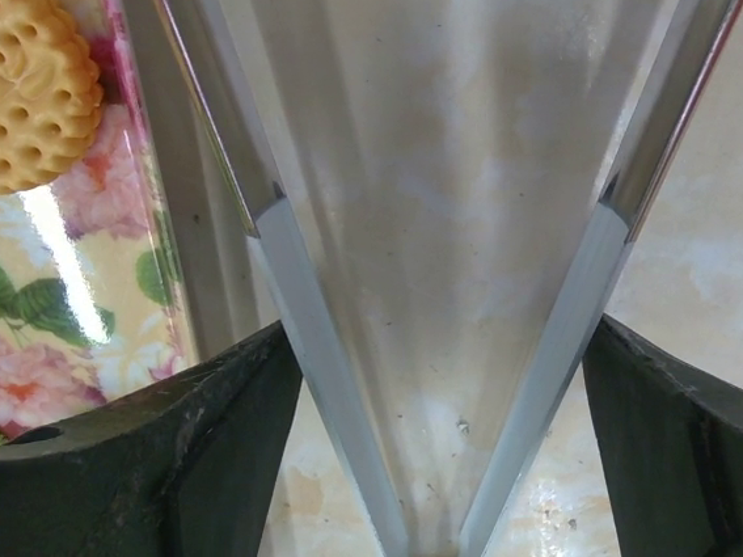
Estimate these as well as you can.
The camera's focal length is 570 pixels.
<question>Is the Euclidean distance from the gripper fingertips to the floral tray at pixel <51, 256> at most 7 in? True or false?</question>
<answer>True.</answer>
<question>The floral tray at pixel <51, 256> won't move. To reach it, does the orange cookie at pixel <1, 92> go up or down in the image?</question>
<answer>down</answer>
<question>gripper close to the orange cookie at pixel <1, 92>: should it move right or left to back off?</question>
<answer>right</answer>
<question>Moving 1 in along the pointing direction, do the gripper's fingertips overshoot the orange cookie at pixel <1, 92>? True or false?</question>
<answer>True.</answer>
